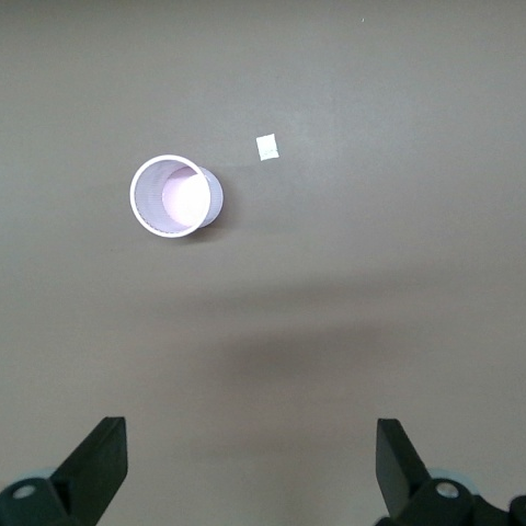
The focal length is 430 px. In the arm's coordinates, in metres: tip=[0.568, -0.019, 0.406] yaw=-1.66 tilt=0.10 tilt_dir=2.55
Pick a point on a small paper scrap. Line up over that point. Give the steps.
Small paper scrap: at (267, 148)
Spot straight below the gripper: (287, 258)
Error right in the image ≈ -0.024 m
Error up in the image ≈ 0.144 m
Image right, in the arm's axes = (cos(yaw), sin(yaw)) = (cos(-1.66), sin(-1.66)) = (-0.089, -0.996)
Image up, in the arm's axes = (-sin(yaw), cos(yaw)) = (0.996, -0.089)
Move = error right × image right + error up × image up = -0.024 × (-0.089, -0.996) + 0.144 × (0.996, -0.089) = (0.146, 0.011) m
Target = tip + move = (0.568, -0.019) + (0.146, 0.011) = (0.714, -0.008) m
Length of the move = √(0.146² + 0.011²) = 0.146 m
Lined up before moving (within 0.02 m)? 0.146 ≥ 0.02, so no
